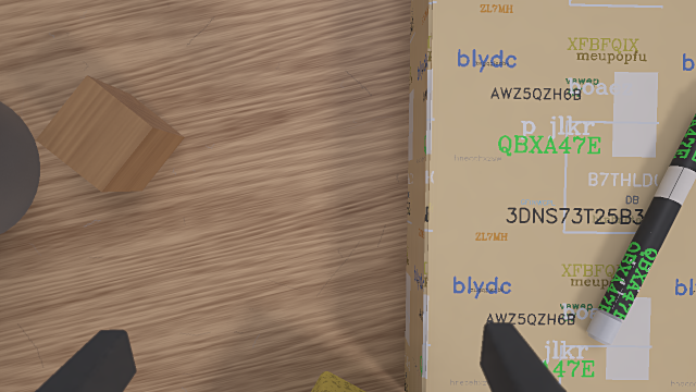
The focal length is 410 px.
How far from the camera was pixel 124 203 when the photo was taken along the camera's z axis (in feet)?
0.535

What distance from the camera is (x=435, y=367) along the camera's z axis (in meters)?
0.130

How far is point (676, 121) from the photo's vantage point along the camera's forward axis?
0.425 feet

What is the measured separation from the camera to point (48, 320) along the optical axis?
0.164 m

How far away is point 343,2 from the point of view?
163 millimetres

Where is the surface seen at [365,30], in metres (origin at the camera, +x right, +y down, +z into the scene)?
(0.007, -0.067, 0.163)

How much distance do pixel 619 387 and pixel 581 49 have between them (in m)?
0.109

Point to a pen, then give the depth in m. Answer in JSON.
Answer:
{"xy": [646, 240], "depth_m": 0.124}

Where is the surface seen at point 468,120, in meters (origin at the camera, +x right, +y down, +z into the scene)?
(0.038, -0.024, 0.128)

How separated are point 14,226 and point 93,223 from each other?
0.102 ft

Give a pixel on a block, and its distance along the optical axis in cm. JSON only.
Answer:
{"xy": [110, 137], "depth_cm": 13.5}

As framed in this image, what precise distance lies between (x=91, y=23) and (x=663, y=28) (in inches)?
8.09

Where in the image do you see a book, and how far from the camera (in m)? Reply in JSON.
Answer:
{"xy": [547, 187], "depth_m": 0.129}

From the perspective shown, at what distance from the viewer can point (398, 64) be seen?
163 mm

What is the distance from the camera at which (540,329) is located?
13.0 centimetres

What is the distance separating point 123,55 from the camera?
16.2 cm

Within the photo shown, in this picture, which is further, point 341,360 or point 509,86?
point 341,360

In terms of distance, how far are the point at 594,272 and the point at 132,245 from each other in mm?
170

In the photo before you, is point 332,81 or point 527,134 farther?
point 332,81
